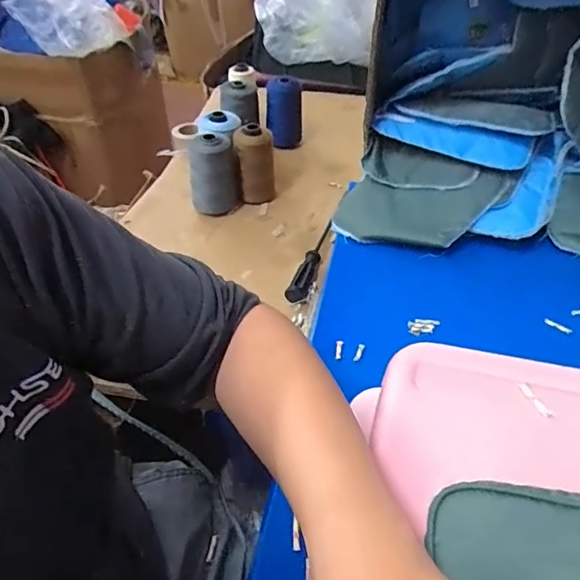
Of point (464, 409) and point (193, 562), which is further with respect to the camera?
point (193, 562)

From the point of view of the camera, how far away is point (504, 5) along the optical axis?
2.387 ft

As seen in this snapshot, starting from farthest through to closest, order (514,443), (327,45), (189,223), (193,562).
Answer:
(327,45) → (189,223) → (193,562) → (514,443)

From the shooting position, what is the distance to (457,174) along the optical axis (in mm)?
681

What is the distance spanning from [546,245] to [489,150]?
155 mm

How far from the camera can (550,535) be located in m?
0.259

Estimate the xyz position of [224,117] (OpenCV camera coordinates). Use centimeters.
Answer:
(-10.0, -26.4, 72.7)

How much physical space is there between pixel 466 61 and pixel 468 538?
0.640 m

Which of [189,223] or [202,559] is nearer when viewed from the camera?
[202,559]

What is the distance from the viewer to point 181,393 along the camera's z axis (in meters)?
0.349

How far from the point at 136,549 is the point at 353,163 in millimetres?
654

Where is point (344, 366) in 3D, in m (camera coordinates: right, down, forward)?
(0.059, 0.083, 0.521)

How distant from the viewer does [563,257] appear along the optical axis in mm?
636

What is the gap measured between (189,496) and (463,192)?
515 mm

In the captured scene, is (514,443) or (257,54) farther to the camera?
(257,54)

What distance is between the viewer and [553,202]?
0.661m

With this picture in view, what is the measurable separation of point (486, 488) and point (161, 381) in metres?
0.221

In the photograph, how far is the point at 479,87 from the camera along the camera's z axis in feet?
2.411

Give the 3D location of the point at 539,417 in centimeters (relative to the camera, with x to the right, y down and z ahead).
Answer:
(16.8, 8.5, 32.1)

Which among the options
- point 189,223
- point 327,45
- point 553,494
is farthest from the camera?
point 327,45

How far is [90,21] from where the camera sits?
4.680ft

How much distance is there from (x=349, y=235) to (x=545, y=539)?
0.468 m

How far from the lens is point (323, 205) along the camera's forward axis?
0.768 m
